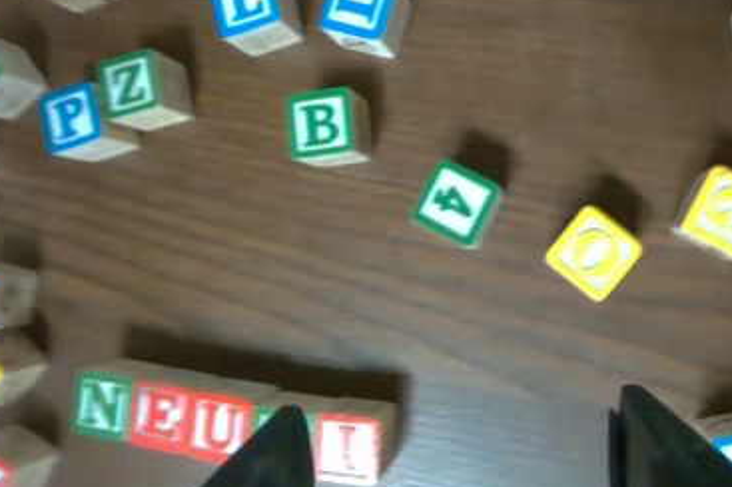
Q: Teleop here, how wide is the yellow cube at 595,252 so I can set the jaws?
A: 3.1 cm
